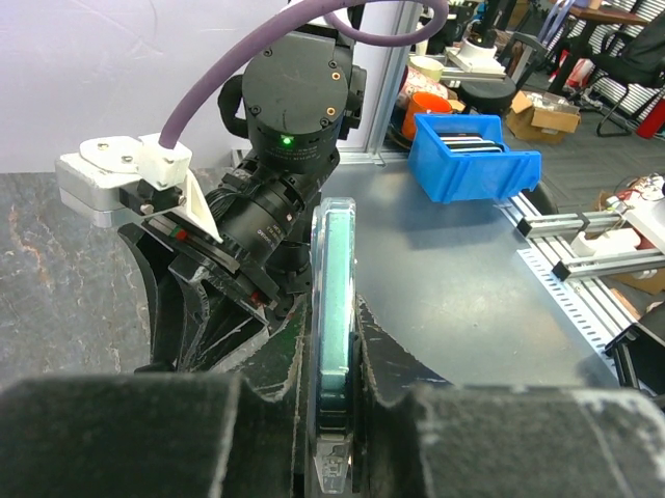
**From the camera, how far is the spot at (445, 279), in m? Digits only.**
0.654

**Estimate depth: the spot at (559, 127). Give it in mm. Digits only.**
2857

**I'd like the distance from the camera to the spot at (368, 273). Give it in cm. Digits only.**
63.4

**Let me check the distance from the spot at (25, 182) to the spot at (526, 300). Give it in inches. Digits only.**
32.3

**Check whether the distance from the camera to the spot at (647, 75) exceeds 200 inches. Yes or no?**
No.

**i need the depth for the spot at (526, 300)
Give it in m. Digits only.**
0.652

